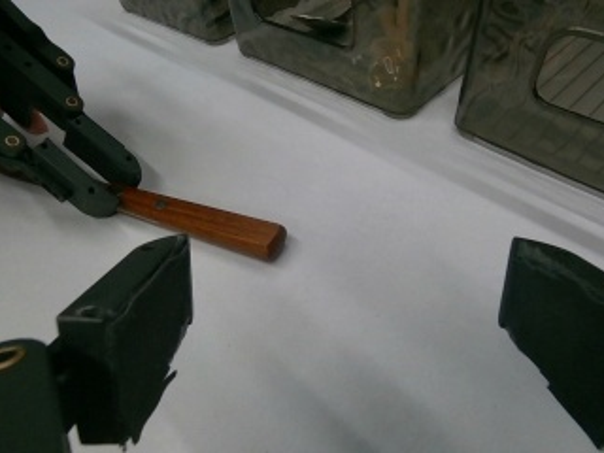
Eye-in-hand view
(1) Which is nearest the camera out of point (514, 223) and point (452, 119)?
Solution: point (514, 223)
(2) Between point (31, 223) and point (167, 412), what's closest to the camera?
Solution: point (167, 412)
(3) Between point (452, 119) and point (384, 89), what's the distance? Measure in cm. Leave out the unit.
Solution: 4.0
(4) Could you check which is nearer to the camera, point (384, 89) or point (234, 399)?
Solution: point (234, 399)
